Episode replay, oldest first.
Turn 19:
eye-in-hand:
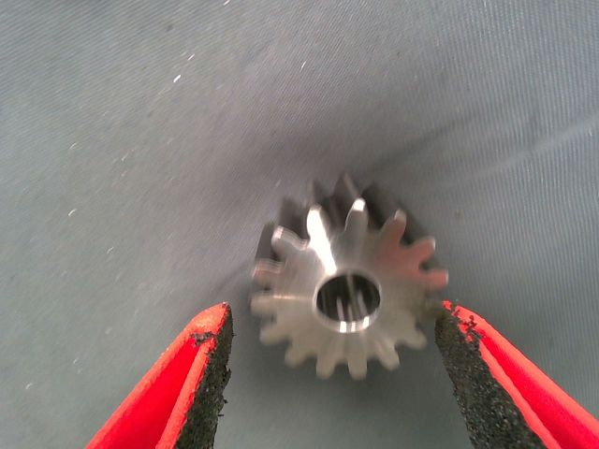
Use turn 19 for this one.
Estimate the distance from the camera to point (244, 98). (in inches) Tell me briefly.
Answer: The camera is separated from point (244, 98) by 4.1 inches.
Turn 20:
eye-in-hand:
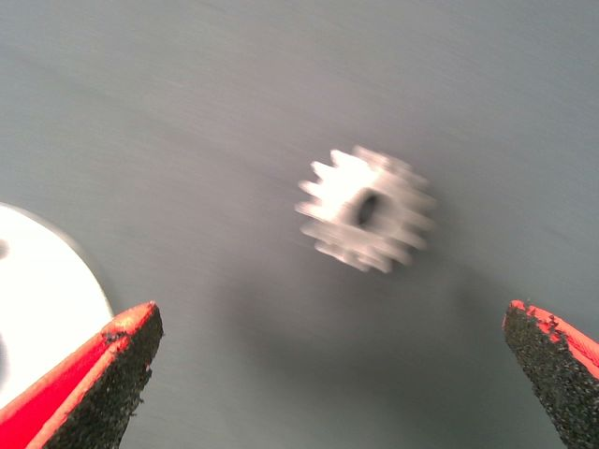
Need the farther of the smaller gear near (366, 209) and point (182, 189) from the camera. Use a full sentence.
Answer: From the camera's viewpoint, the farther of the smaller gear near (366, 209) and point (182, 189) is point (182, 189).
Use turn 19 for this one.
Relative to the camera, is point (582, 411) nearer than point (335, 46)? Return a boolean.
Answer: true
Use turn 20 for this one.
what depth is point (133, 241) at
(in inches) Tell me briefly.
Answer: Point (133, 241) lies at roughly 6.2 inches from the camera.
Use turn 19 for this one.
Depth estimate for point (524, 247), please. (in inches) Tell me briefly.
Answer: Along the camera's viewing axis, point (524, 247) is 4.8 inches out.
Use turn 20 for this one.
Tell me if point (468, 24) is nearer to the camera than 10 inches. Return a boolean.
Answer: true
